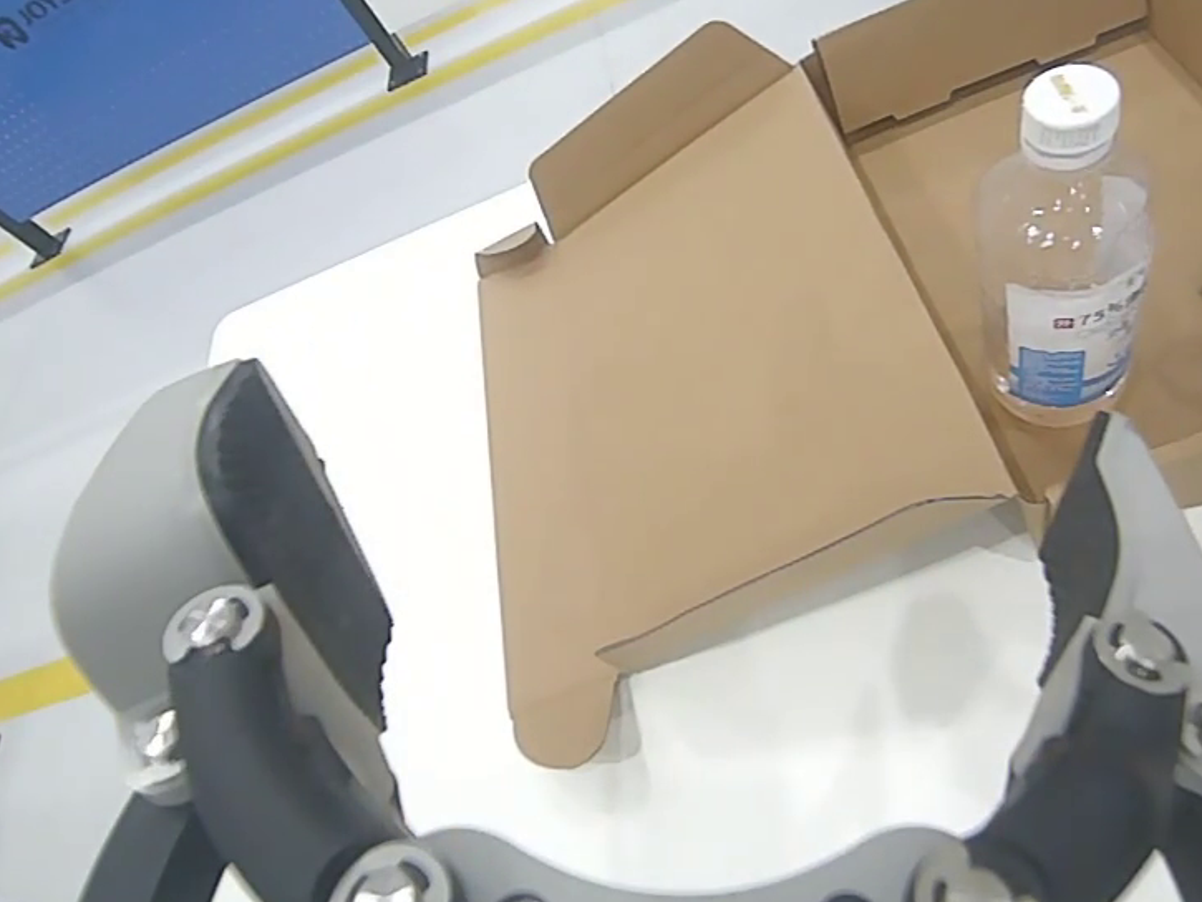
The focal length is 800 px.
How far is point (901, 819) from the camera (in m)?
0.328
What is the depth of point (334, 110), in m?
2.430
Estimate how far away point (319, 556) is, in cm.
11.5
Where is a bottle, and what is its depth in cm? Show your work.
Pixel: (1065, 208)
Opposite edges: (981, 250), (1153, 239)
Size in the image = √((1153 − 981)² + (250 − 239)²) = 172 px
Actual size ≈ 6.1 cm
Depth = focal length × actual size ÷ size in the image = 800 × 6.1 ÷ 172 = 28.4 cm
